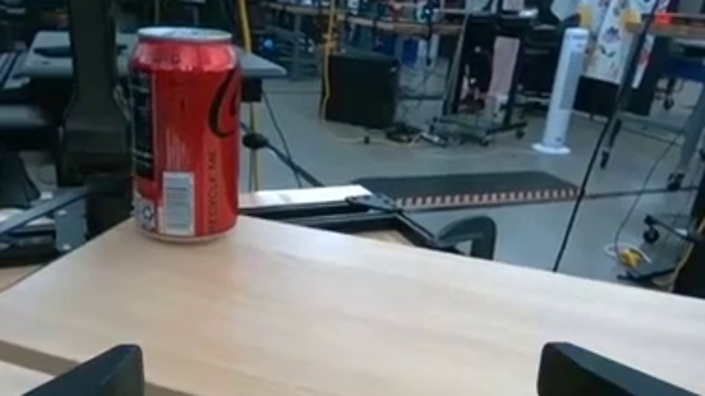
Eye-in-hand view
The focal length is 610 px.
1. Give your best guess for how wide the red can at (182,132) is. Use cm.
6.2 centimeters
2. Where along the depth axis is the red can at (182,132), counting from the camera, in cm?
34.9 centimeters
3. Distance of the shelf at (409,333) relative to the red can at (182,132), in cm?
16.9 centimeters
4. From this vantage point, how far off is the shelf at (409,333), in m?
0.307 meters
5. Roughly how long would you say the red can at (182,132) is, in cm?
12.2 centimeters
